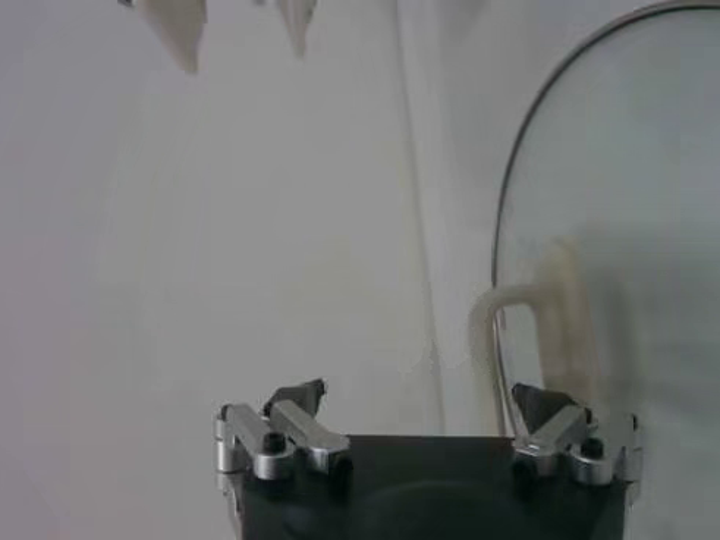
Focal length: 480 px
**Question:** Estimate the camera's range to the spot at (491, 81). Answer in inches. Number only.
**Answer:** 12.4

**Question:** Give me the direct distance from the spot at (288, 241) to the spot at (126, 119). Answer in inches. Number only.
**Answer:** 8.4

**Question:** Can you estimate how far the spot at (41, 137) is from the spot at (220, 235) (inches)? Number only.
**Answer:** 8.2

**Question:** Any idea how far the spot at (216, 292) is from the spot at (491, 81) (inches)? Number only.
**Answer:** 14.8

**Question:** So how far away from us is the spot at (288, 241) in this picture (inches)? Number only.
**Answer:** 22.0

